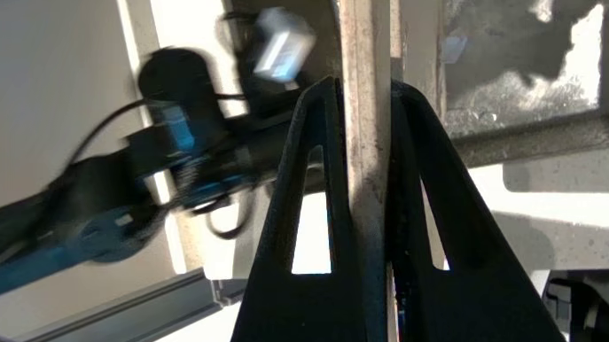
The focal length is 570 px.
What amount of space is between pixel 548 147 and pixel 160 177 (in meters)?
0.36

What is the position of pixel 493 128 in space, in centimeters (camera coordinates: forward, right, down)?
(71.4, 23.9, -5.4)

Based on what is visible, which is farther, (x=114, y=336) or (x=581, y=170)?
(x=114, y=336)

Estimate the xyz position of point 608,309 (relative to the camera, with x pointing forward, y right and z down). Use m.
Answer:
(1.076, 0.568, 0.257)

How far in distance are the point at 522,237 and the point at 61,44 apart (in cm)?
62.3

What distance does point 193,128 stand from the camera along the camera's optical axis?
1.306ft

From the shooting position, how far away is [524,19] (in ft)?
2.19

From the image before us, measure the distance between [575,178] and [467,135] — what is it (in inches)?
10.50

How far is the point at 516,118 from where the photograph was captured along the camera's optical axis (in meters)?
0.69

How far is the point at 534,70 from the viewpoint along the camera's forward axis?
66.9 centimetres

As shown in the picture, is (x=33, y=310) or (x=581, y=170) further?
(x=33, y=310)

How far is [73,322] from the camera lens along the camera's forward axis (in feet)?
2.50

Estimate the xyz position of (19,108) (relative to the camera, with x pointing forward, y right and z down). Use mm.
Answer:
(715, -362, -80)

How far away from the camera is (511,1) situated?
0.68 m

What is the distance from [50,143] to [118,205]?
400 millimetres

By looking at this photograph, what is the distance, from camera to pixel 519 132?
67.3 cm

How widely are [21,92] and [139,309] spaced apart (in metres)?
0.34

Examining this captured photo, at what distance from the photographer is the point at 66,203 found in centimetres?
39.6

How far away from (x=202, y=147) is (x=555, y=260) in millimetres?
328

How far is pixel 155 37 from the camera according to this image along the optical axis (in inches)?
32.90
